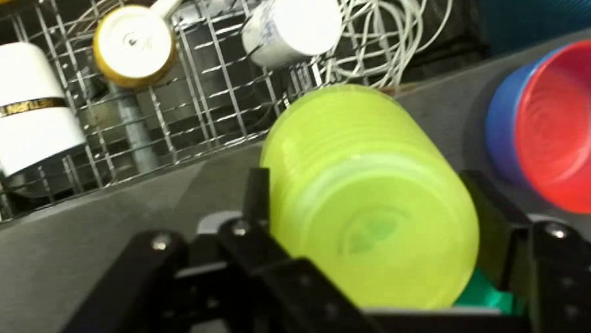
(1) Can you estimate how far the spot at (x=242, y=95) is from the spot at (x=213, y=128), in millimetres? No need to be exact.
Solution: 59 millimetres
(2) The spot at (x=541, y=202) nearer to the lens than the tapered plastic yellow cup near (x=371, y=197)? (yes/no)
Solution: no
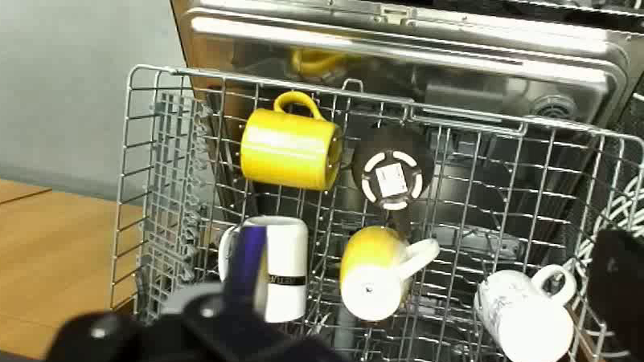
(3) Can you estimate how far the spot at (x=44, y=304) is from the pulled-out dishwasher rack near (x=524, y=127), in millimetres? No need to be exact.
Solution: 673 millimetres
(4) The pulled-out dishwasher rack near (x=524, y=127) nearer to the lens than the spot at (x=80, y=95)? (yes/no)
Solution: yes
